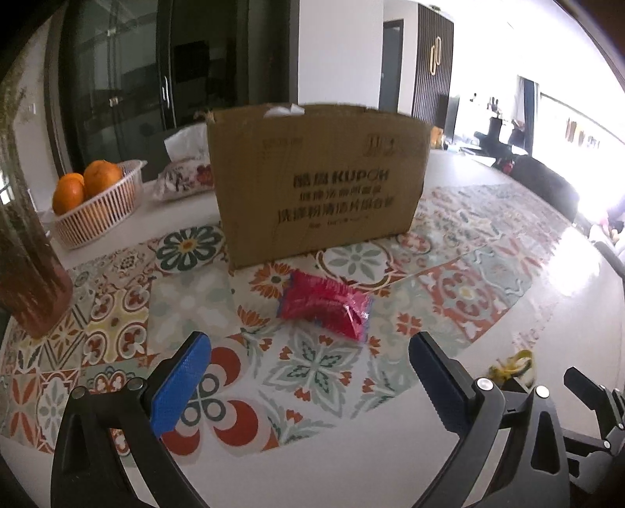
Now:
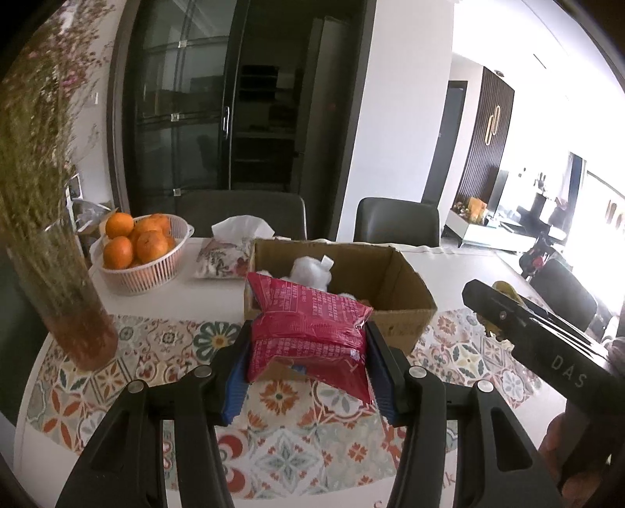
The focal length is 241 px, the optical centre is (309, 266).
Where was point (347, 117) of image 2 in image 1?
[287, 61]
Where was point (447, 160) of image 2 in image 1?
[394, 99]
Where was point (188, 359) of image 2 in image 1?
[152, 274]
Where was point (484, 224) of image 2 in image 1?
[444, 148]
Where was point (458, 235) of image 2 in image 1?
hidden
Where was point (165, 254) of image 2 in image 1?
[117, 182]
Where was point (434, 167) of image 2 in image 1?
[383, 105]
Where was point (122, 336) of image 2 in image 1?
[77, 283]
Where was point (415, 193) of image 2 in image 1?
hidden
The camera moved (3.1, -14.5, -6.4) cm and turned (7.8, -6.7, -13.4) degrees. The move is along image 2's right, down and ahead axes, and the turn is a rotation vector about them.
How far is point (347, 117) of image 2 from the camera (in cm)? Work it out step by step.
Same point in image 1: (287, 61)
Lens distortion: too large to triangulate
Depth by eye ≈ 122.7 cm
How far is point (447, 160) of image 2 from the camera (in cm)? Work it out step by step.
Same point in image 1: (394, 99)
Lens distortion: too large to triangulate
Depth by eye ≈ 248.6 cm
